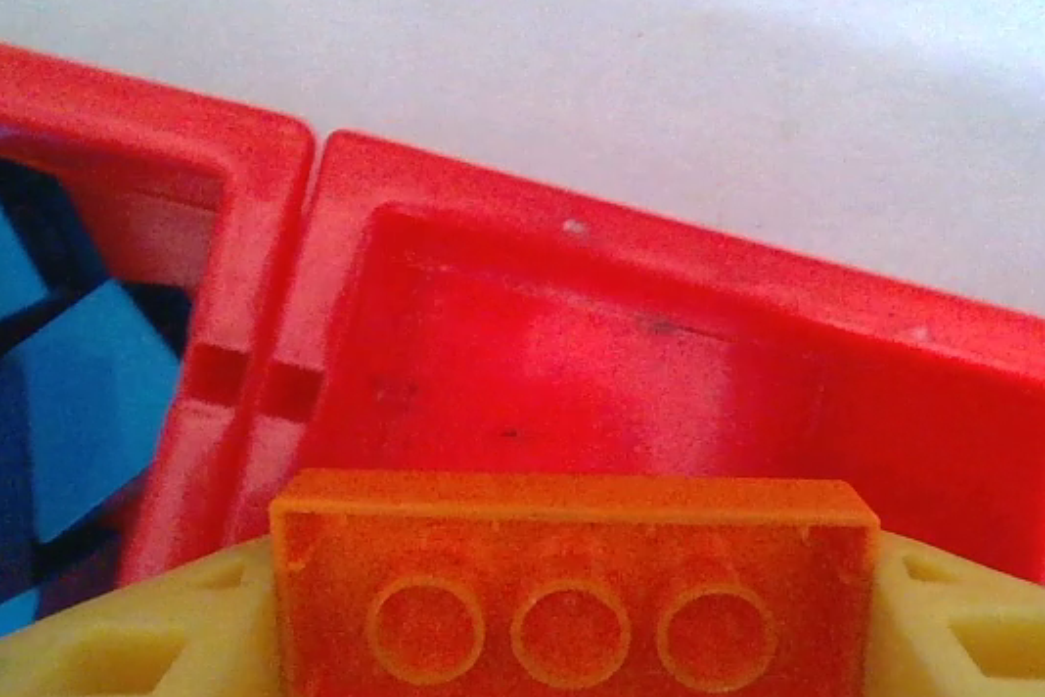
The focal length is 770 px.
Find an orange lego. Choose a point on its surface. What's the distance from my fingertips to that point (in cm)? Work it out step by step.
Where the fingertips would meet: pixel (573, 580), depth ≈ 9.4 cm
Orange lego: pixel (474, 617), depth ≈ 7.6 cm
Forward = object depth - fingertip depth = 7.6 - 9.4 = -1.8 cm
Right of the fingertips ≈ -1.0 cm
Down from the fingertips ≈ -0.3 cm
Total distance = sqrt(forward^2 + right^2 + down^2) = sqrt((-1.8)^2 + (-1.0)^2 + (-0.3)^2) = 2.1 cm
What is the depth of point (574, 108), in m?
0.182
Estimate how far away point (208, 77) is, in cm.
17.4
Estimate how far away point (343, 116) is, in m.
0.177
